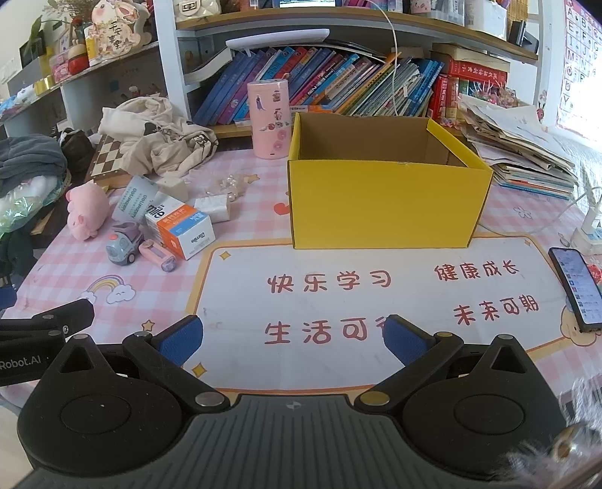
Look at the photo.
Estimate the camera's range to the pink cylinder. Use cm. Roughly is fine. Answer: roughly 48 centimetres
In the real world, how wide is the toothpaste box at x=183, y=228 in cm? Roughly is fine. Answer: roughly 6 centimetres
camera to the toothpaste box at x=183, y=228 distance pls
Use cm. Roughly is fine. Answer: roughly 33 centimetres
